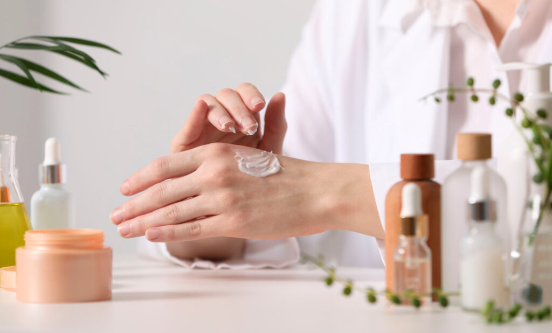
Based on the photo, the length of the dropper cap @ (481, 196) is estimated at 4.1 centimeters.
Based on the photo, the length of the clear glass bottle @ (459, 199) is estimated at 12.9 centimeters.
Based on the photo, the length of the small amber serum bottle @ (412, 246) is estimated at 9.5 centimeters.
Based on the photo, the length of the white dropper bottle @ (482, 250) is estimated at 10.7 centimeters.
